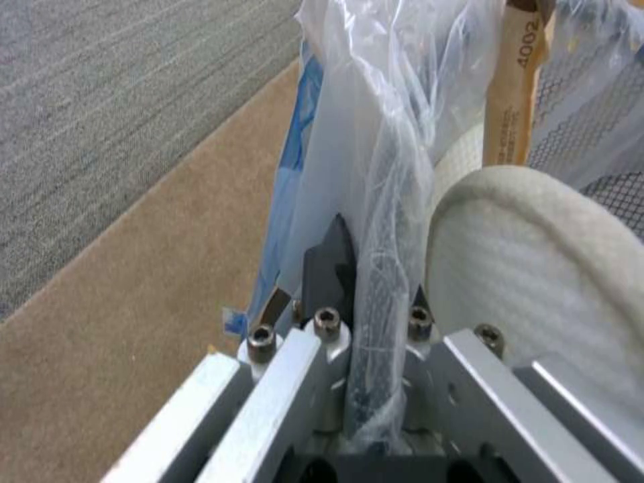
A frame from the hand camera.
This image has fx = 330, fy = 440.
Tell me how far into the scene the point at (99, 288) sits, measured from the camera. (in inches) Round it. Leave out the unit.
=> 19
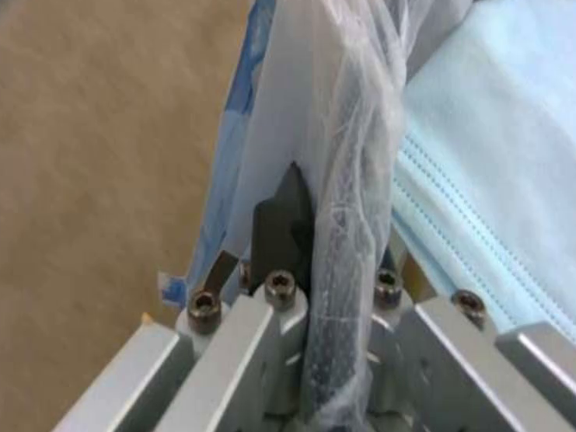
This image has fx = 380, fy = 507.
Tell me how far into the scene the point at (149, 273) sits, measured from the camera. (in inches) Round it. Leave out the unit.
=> 19
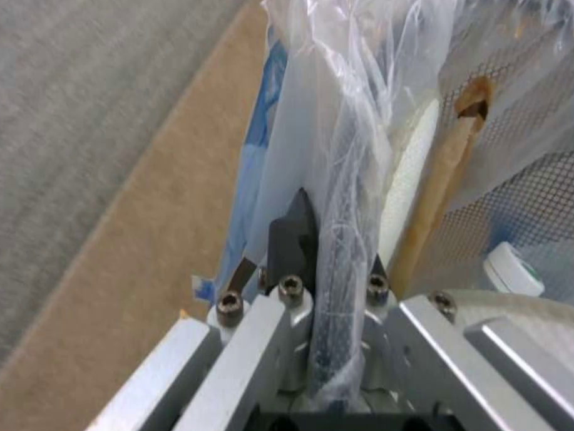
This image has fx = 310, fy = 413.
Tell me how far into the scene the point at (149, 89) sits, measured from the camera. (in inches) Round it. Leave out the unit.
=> 24
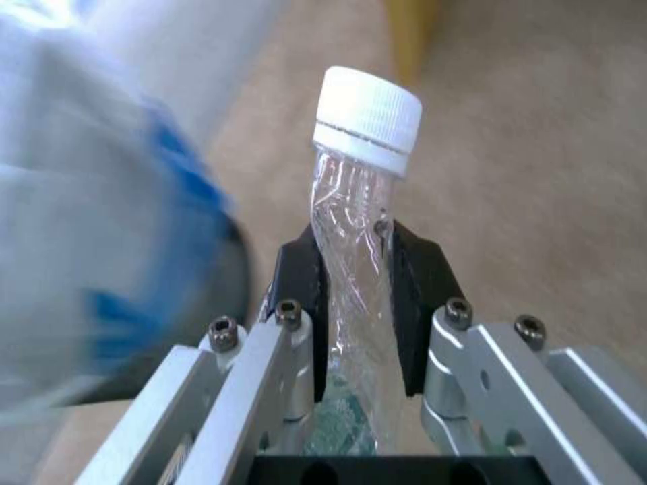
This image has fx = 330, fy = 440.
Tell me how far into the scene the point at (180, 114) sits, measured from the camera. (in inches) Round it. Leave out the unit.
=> 42
